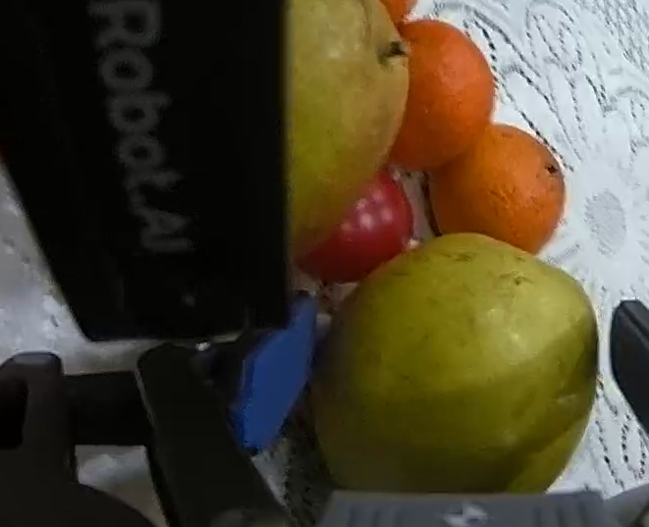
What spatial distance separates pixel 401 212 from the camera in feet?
0.614

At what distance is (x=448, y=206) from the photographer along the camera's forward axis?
21.4cm

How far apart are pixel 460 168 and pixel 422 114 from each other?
24 millimetres

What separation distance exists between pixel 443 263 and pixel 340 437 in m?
0.040

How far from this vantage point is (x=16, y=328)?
0.473 ft

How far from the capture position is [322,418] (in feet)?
0.485

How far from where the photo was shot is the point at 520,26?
0.299m

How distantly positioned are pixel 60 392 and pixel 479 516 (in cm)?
5.5

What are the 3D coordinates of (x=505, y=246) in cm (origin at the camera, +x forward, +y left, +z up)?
(14.6, -3.6, 0.3)

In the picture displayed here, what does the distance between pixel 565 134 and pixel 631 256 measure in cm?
6.3

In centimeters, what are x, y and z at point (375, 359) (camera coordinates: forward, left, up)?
(13.5, -0.9, -1.8)

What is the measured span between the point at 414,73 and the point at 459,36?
0.065 ft

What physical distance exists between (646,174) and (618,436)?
0.459ft

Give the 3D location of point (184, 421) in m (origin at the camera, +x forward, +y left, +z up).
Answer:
(0.084, 0.017, -0.019)

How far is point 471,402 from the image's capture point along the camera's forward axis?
5.03 inches

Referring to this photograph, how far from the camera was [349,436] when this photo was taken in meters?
0.140

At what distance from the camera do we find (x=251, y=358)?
0.358 feet

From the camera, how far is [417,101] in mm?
194
